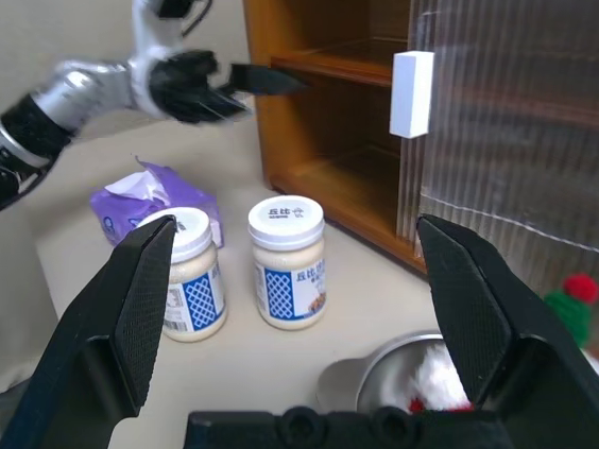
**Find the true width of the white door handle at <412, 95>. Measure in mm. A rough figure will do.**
27 mm or so.

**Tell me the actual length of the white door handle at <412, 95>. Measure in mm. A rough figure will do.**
Around 57 mm, longest side.

